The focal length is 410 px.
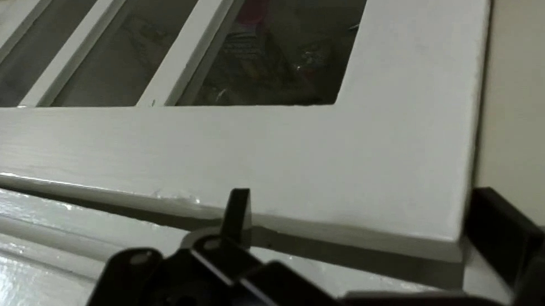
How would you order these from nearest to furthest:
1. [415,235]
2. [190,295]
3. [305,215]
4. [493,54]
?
[190,295] → [415,235] → [305,215] → [493,54]

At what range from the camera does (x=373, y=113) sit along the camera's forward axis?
0.184 meters

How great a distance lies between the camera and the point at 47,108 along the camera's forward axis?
301 millimetres

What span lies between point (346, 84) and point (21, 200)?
221 mm

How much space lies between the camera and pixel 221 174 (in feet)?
0.661

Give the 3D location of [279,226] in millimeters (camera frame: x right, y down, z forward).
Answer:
(3, 33, 182)

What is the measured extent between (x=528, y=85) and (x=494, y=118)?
0.024 m

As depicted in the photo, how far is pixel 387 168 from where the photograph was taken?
0.167 meters

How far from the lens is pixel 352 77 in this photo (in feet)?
0.658

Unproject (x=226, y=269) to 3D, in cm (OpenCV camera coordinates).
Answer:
(-1.2, 2.9, 10.4)

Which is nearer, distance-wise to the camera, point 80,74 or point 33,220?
point 33,220

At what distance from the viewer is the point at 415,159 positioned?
0.536ft

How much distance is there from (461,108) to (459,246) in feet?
0.189

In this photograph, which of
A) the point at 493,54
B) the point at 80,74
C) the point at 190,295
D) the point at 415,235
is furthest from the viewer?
the point at 80,74

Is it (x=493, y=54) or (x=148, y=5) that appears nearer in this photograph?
(x=493, y=54)

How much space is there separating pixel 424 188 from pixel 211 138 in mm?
112

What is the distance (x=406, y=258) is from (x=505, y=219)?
0.046 meters

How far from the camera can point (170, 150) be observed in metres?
0.225

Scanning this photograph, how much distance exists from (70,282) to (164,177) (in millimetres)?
71

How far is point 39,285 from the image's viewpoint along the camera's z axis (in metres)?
0.219

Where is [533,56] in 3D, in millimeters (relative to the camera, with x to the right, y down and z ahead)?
(129, -48, 198)

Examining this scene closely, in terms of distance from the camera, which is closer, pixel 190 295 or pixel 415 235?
pixel 190 295

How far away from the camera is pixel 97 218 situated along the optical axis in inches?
9.36
